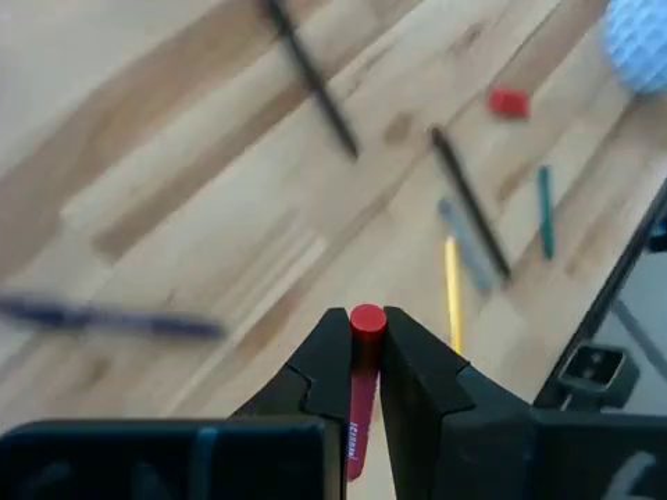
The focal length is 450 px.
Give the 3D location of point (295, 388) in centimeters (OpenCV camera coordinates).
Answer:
(-0.6, 2.1, 6.7)

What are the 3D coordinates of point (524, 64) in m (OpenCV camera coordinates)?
(0.182, -0.177, 0.432)

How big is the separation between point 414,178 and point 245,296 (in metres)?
0.167

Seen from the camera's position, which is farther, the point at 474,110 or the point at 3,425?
the point at 474,110

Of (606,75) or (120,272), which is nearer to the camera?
(120,272)

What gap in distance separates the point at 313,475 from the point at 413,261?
12.92 inches

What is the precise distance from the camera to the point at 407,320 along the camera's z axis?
96mm

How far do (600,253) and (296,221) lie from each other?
32.0 centimetres

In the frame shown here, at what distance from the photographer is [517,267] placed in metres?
0.402

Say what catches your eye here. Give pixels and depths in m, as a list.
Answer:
- red crayon [366, 324]: 0.095 m

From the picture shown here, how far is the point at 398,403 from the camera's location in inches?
2.97

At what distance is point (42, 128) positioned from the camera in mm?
260

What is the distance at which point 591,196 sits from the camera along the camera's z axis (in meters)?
0.451

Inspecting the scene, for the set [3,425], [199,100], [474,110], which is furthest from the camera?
[474,110]

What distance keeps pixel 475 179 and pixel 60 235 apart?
317 millimetres

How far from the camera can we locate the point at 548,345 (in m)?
0.408

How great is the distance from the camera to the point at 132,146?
0.918ft

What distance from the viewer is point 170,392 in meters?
0.275
